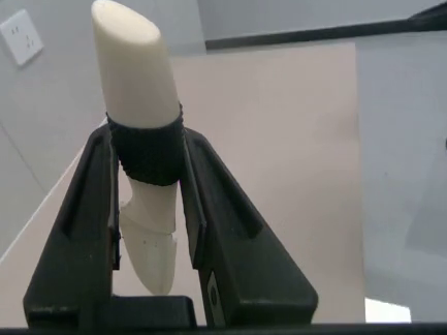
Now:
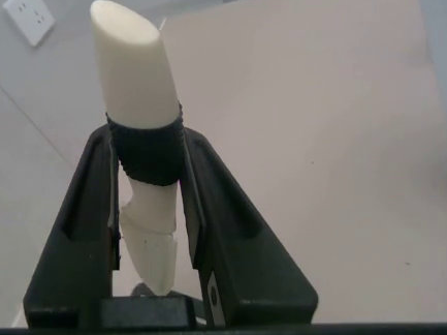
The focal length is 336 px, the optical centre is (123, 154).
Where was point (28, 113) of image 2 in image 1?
[4, 125]
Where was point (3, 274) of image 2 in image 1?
out of view
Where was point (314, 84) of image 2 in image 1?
[264, 137]
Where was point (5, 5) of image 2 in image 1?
[0, 26]
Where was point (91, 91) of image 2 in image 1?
[68, 115]
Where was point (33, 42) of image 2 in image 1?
[20, 63]
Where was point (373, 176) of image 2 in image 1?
[298, 222]
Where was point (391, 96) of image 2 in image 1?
[325, 157]
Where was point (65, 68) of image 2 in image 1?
[46, 90]
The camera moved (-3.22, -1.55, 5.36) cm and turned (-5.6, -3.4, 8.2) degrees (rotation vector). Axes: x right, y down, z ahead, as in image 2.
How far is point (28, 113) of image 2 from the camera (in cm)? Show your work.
Same point in image 1: (4, 125)
Lens distortion: small
With the camera's turn undone = (4, 125) rotated by (5.6, 3.4, -8.2) degrees = (20, 108)
Shift in x = 20 - 28 = -8 px, too small to triangulate
Depth by eye: about 60.5 cm
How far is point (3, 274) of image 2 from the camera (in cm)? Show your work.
Same point in image 1: out of view, so can't triangulate
Depth by eye: about 56.2 cm
